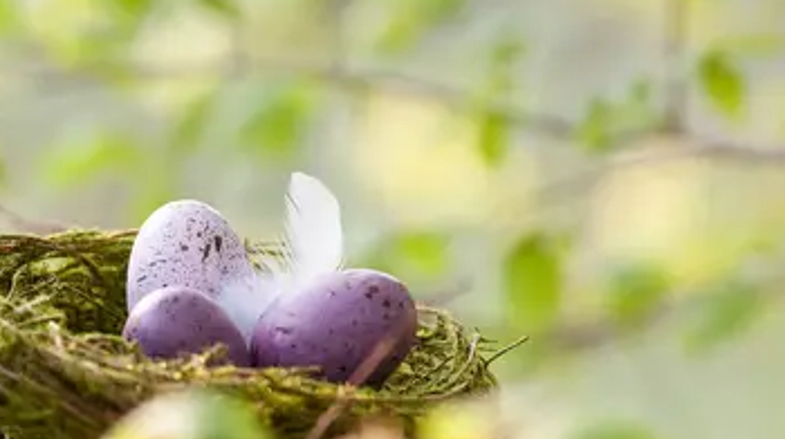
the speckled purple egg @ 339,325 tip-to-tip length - 3.3 centimetres
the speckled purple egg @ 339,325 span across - 2.2 centimetres
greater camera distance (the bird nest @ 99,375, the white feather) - The white feather
